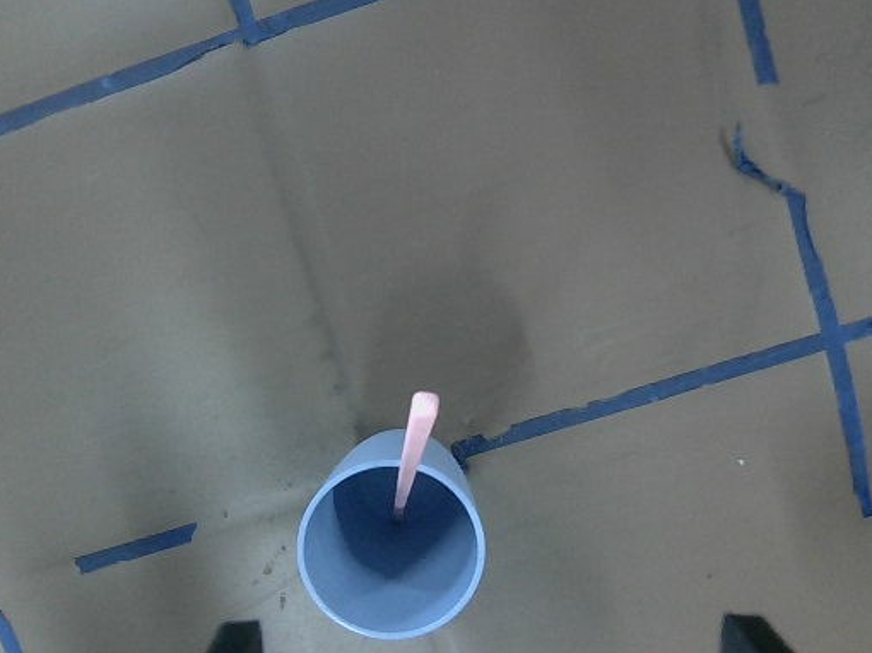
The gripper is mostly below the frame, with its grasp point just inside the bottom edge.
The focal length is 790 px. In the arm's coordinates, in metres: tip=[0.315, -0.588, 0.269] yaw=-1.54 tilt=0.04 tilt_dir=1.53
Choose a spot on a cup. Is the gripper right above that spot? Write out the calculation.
Cup: at (388, 554)
Going straight down, the gripper lands at: (475, 416)
Offset right in the image ≈ -0.045 m
Offset up in the image ≈ -0.064 m
Image right, in the arm's axes = (cos(yaw), sin(yaw)) = (cos(-1.54), sin(-1.54)) = (0.031, -1.000)
Image up, in the arm's axes = (-sin(yaw), cos(yaw)) = (1.000, 0.031)
Move = offset right · image right + offset up · image up = -0.045 · (0.031, -1.000) + (-0.064) · (1.000, 0.031) = (-0.065, 0.043) m
Target = tip + move = (0.315, -0.588) + (-0.065, 0.043) = (0.250, -0.545) m
Length of the move = √((-0.065)² + 0.043²) = 0.078 m
Lined up (within 0.02 m)? 0.078 ≥ 0.02, so no
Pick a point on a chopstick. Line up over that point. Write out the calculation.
Chopstick: at (416, 440)
Going straight down, the gripper lands at: (475, 416)
Offset right in the image ≈ -0.025 m
Offset up in the image ≈ 0.008 m, ignoring height (the point only appears below the landing spot because of the viewpoint)
Image right, in the arm's axes = (cos(yaw), sin(yaw)) = (cos(-1.54), sin(-1.54)) = (0.031, -1.000)
Image up, in the arm's axes = (-sin(yaw), cos(yaw)) = (1.000, 0.031)
Move = offset right · image right + offset up · image up = -0.025 · (0.031, -1.000) + 0.008 · (1.000, 0.031) = (0.007, 0.025) m
Target = tip + move = (0.315, -0.588) + (0.007, 0.025) = (0.322, -0.563) m
Length of the move = √(0.007² + 0.025²) = 0.026 m
Lined up to begin with (within 0.02 m)? 0.026 ≥ 0.02, so no
